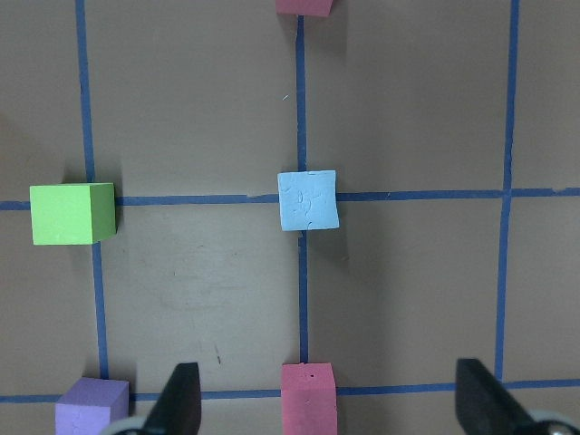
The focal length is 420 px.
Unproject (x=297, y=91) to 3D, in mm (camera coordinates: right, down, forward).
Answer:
(6, -144, 472)

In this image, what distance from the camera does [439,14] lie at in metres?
0.466

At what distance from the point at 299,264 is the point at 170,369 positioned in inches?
7.86

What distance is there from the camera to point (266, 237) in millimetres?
489

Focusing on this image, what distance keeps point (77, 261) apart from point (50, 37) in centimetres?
25.0

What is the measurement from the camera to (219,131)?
1.557 ft

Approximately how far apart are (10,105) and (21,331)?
26.0 cm

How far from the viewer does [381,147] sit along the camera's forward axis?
48.1cm

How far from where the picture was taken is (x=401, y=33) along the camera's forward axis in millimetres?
468

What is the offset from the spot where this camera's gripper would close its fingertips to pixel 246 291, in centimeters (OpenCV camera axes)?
(-6.7, 2.8, 33.5)

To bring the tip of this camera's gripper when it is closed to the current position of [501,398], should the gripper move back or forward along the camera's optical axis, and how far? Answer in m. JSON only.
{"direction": "back", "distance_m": 0.044}

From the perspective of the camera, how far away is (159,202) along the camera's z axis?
481 mm

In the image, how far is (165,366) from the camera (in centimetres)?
50.2

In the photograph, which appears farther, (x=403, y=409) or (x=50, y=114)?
(x=403, y=409)

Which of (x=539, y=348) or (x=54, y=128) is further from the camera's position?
(x=539, y=348)

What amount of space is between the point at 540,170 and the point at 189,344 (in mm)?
460

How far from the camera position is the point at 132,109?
1.538 ft

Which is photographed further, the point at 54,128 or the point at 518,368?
the point at 518,368

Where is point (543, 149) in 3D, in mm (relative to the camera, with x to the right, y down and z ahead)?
(291, -80, 486)

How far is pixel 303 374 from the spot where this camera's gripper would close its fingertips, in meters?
0.342

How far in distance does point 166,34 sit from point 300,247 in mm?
280

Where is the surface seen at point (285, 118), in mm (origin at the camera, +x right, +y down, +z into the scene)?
(-7, -114, 475)

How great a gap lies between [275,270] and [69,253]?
238 millimetres

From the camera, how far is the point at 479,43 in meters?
0.471

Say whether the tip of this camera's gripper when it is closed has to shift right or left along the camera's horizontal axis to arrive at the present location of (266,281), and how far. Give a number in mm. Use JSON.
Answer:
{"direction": "left", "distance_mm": 42}
